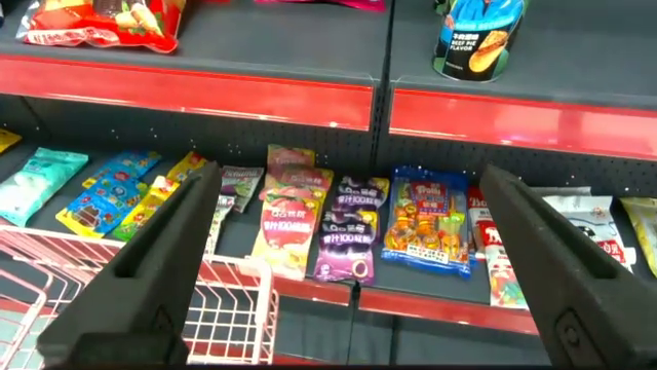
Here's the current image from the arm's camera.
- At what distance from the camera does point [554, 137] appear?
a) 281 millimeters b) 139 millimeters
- a)
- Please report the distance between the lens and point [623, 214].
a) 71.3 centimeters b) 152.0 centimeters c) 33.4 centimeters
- a)
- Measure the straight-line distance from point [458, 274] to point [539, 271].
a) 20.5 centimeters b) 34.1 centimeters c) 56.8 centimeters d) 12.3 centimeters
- c)
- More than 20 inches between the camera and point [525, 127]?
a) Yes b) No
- b)
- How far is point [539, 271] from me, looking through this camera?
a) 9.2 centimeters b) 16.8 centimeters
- a)
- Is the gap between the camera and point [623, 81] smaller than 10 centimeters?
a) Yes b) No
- b)
